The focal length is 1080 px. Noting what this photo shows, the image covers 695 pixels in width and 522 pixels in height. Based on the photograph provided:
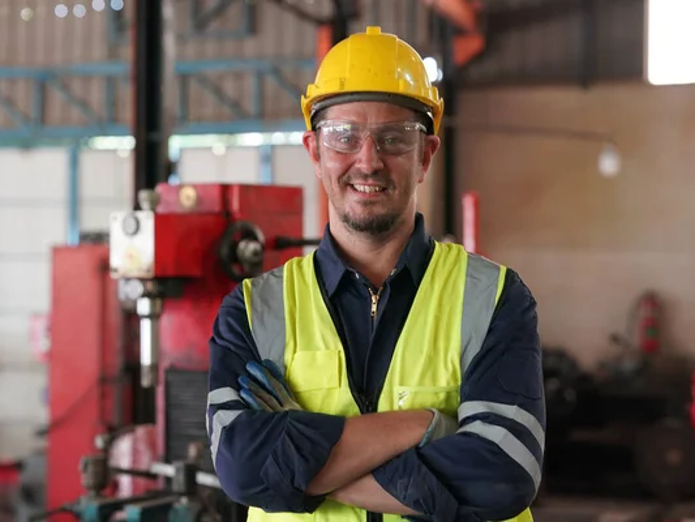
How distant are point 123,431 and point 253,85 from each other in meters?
7.13

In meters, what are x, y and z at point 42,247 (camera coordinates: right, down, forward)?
(-3.28, -0.15, 11.66)

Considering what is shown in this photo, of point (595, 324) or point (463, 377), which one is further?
point (595, 324)

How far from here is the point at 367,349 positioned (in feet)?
6.33

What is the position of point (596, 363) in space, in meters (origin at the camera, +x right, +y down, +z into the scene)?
(2.44, 1.00, 10.65)

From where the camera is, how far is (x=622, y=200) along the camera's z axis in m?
10.8

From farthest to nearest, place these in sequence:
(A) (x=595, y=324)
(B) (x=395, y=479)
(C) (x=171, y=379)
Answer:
1. (A) (x=595, y=324)
2. (C) (x=171, y=379)
3. (B) (x=395, y=479)

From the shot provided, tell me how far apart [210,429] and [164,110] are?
348cm

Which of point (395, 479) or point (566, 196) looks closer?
point (395, 479)

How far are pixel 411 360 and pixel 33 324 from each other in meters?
5.44

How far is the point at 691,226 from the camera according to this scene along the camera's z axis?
418 inches

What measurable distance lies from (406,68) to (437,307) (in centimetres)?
47

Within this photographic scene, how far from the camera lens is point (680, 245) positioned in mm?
10654

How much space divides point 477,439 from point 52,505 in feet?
14.5

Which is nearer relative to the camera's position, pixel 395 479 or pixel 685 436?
pixel 395 479

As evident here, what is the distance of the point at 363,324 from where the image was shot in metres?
1.96

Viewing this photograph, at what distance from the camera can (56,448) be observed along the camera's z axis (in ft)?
19.3

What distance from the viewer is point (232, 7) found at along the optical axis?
11.7 m

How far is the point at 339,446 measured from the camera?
1.79 m

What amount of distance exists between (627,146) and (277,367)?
9.47 m

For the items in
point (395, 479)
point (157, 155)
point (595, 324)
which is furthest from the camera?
point (595, 324)

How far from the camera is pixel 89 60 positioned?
11.9 metres

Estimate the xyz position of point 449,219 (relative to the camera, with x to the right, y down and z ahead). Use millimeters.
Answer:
(1041, -420, 11103)
